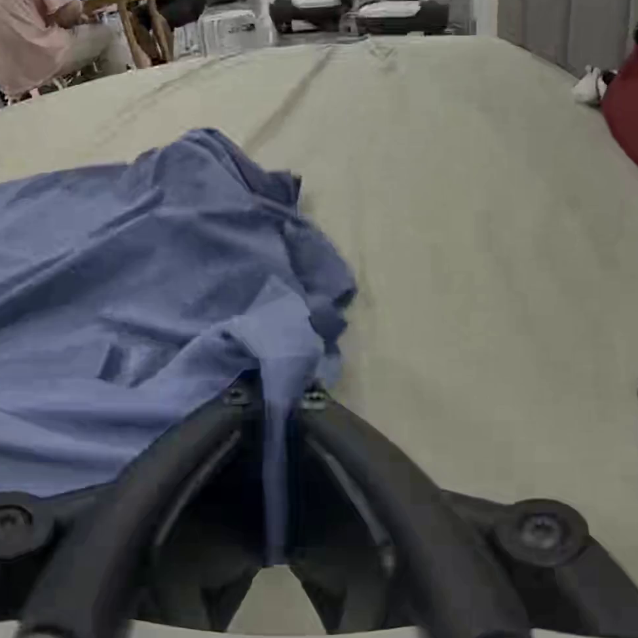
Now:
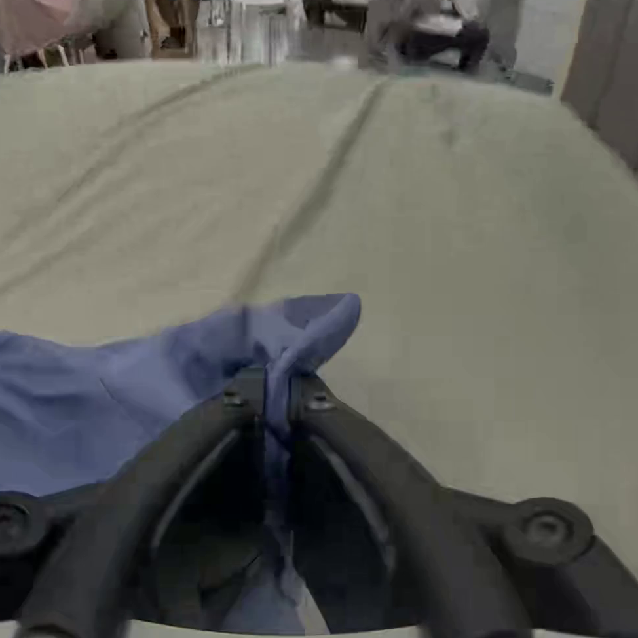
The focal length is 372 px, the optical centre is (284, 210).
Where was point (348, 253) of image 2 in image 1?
[311, 135]
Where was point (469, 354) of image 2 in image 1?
[409, 171]
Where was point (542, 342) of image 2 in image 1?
[470, 162]
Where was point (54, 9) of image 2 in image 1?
[47, 48]
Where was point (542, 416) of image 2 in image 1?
[478, 199]
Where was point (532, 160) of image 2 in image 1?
[463, 73]
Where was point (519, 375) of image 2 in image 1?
[452, 179]
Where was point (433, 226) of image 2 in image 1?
[375, 115]
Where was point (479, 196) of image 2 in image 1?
[413, 96]
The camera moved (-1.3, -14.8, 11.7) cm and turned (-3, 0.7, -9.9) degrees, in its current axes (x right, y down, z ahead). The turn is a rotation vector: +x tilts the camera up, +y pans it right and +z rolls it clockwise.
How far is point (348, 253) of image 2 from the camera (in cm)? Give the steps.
In image 1: (311, 135)
Lens distortion: small
Without the rotation = (311, 135) rotated by (3, -0.7, 9.9) degrees = (321, 120)
Shift in y = 120 - 253 = -133 px
Pixels from centre = 120 - 210 = -90 px
Depth = (focal length × move down - pixels from centre × move ahead) / shift = (372 × (-14.8) - (-90) × 11.7) / (-133) = (-5505.6 - (-1053)) / (-133) = -4452.6 / (-133) = 33.5 cm
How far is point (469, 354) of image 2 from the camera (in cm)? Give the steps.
In image 1: (409, 171)
Lens distortion: too large to triangulate
Depth ≈ 25.3 cm
